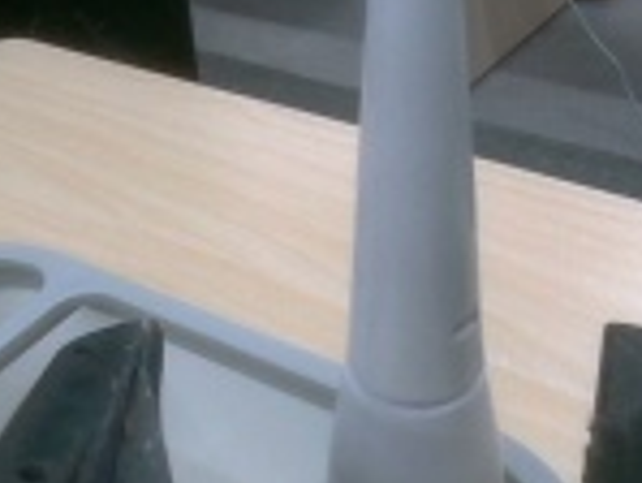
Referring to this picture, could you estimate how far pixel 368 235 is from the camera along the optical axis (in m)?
0.09

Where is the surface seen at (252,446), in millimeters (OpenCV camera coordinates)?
(-14, 42, 187)

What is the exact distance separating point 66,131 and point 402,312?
16.20 inches

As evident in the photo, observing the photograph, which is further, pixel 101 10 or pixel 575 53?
pixel 575 53

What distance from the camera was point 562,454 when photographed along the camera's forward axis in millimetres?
286

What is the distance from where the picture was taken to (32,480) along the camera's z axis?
0.07 metres

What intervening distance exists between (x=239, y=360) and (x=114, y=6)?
117.6 cm

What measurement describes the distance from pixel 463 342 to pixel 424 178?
0.070 ft

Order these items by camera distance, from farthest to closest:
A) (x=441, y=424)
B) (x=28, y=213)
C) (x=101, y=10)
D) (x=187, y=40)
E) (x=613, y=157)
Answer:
(x=613, y=157)
(x=187, y=40)
(x=101, y=10)
(x=28, y=213)
(x=441, y=424)

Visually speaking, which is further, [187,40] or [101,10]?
[187,40]

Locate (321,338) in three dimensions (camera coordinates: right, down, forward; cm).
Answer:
(0.0, 3.6, 33.8)

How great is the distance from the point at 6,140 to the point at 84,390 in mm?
419

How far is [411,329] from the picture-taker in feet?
0.32

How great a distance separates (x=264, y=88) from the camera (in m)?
1.75

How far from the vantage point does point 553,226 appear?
379mm

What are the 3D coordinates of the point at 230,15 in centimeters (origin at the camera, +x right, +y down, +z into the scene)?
(-19.4, -47.6, 204.0)

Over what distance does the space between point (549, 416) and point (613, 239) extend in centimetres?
9.9

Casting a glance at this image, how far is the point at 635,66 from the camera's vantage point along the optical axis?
1.74 meters

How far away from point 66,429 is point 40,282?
12.3cm

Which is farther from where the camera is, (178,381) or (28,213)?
(28,213)

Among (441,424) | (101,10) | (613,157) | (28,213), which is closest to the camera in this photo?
(441,424)

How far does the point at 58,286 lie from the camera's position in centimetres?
18.8

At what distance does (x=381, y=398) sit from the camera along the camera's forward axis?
0.342ft
